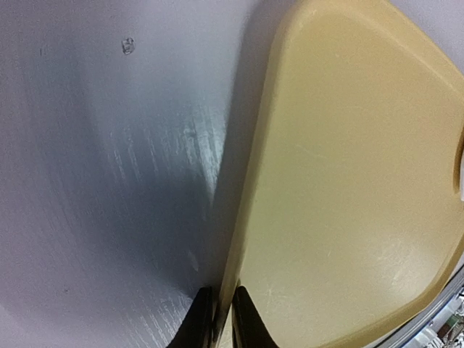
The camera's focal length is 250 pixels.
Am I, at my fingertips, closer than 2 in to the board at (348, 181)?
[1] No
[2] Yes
[1] No
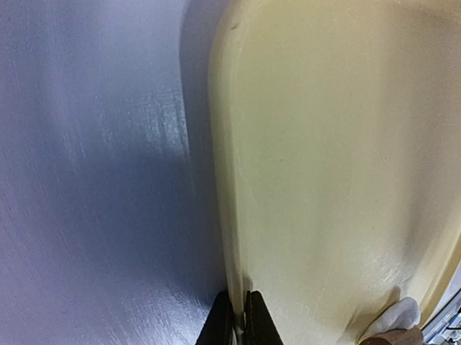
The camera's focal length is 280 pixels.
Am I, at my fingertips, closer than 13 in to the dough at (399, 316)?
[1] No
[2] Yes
[2] Yes
